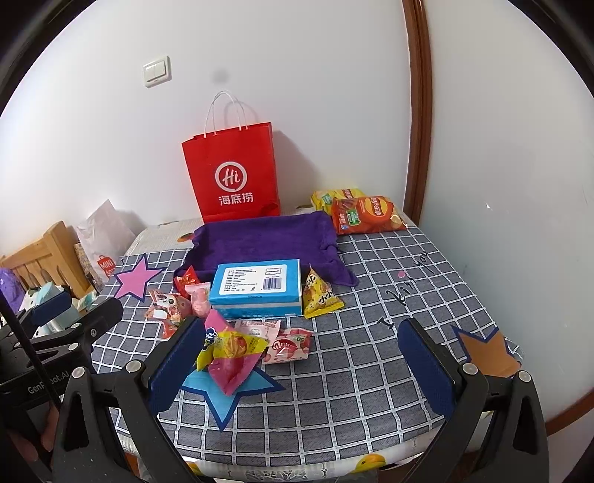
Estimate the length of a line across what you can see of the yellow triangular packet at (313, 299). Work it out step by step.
Actual span ≈ 6.1 cm
Edges: (303, 308), (330, 285)
Apparent span = √((330 - 303)² + (308 - 285)²) = 35 px
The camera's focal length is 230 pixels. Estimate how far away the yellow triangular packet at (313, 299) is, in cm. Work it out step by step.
Depth = focal length · actual span / apparent span = 230 · 6.1 / 35 = 40.1 cm
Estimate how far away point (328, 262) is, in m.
0.438
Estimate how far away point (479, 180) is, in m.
0.433
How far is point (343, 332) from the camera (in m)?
0.352
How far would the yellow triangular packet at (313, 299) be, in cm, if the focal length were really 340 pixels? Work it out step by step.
Depth = focal length · actual span / apparent span = 340 · 6.1 / 35 = 59.3 cm
